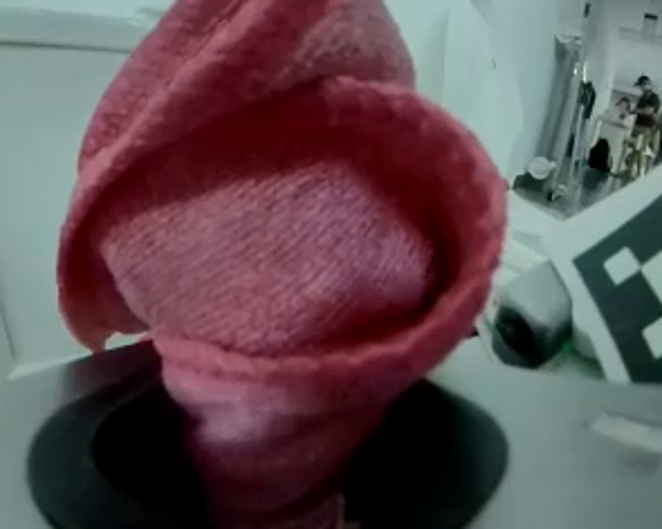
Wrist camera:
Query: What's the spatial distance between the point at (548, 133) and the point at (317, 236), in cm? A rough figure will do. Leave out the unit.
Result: 264
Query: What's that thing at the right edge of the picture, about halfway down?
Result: a black-and-white patterned marker
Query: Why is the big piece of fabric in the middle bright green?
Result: The fabric in the middle is actually a pinkish red, not green.
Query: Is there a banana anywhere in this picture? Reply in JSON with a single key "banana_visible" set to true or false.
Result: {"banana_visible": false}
